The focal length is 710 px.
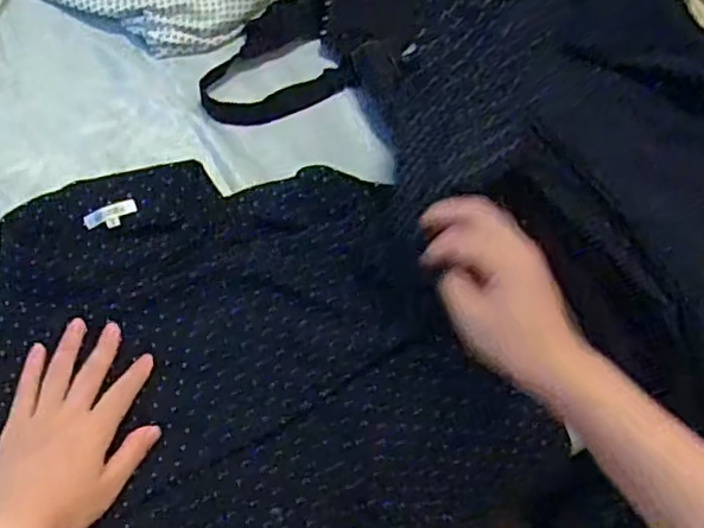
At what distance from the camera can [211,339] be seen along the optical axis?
0.508m

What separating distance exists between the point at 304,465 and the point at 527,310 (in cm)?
17.6

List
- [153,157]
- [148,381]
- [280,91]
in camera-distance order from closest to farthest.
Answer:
[148,381]
[153,157]
[280,91]

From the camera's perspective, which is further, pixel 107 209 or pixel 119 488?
pixel 107 209

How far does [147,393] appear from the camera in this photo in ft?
1.561

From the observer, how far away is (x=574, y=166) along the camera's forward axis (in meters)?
0.569

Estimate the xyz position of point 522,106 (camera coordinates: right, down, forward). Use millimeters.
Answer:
(121, -117, 582)

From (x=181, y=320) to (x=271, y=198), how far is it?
13.0cm

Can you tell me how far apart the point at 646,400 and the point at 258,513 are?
241 millimetres

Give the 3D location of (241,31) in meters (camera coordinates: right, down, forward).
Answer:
(-0.108, -0.220, 0.681)

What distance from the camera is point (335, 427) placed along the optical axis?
0.496 metres

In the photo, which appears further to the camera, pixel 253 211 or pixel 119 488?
pixel 253 211

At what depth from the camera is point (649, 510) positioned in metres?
0.414

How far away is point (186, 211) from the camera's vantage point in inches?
21.86

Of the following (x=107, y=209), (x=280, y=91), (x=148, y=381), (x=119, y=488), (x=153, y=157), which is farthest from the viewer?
(x=280, y=91)

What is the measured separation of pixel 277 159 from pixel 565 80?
231mm

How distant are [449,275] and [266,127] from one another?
25.6 centimetres

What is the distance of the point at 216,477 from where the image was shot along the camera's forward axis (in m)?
0.466

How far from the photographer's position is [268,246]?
553 millimetres

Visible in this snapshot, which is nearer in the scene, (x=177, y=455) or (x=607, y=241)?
(x=177, y=455)

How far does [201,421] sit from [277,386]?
59 mm

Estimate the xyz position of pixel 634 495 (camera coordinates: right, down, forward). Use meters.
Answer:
(0.146, 0.126, 0.420)

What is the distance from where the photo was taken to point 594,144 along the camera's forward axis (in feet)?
1.908
